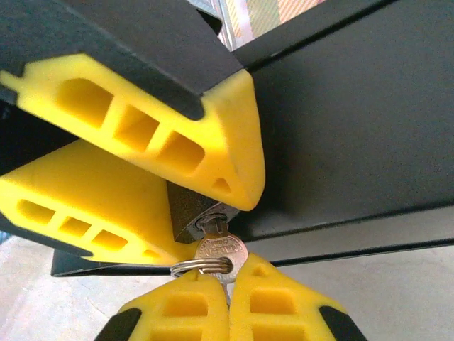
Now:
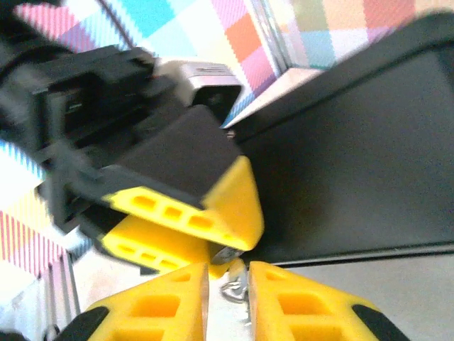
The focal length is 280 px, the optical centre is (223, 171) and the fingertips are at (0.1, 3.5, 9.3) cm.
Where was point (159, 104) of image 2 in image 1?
out of view
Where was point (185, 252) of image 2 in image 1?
[140, 221]
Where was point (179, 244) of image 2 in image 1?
[130, 207]
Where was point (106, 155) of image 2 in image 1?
out of view
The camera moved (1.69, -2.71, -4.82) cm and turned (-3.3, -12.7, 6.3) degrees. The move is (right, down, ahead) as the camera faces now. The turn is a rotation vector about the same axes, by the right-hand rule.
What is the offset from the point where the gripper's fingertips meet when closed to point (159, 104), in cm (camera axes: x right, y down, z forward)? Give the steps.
Same point in image 1: out of view, so can't triangulate
Estimated depth ~ 12.8 cm
Right of the camera = (x - centre x) * depth / focal length = (159 - 223) * 12.8 / 280 = -2.9 cm
Down from the camera = (y - centre y) * depth / focal length = (104 - 171) * 12.8 / 280 = -3.1 cm
Offset = (right, down, depth) - fingertips = (-2.9, -3.1, 12.8) - (0.1, 3.5, 9.3) = (-3.0, -6.6, 3.5) cm
Would closing now pinch that exact spot? no
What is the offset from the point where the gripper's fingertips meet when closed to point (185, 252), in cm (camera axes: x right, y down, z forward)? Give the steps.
Same point in image 1: (140, 221)
Lens distortion: small
Without the rotation = (140, 221) rotated by (3.3, 12.7, -6.3) degrees = (209, 208)
Disparity in y = 208 - 252 = -44 px
Pixels from centre = 208 - 171 = 37 px
Depth = (focal length * move down - pixels from centre * move ahead) / disparity = (280 * (-2.71) - 37 * (-4.82)) / (-44) = (-758.8 - (-178.34)) / (-44) = -580.46 / (-44) = 13.2 cm
Right of the camera = (x - centre x) * depth / focal length = (185 - 223) * 13.2 / 280 = -1.8 cm
Down from the camera = (y - centre y) * depth / focal length = (252 - 171) * 13.2 / 280 = 3.8 cm
Offset = (right, down, depth) - fingertips = (-1.8, 3.8, 13.2) - (0.1, 3.5, 9.3) = (-1.9, 0.3, 3.9) cm
Would closing now pinch that exact spot? no
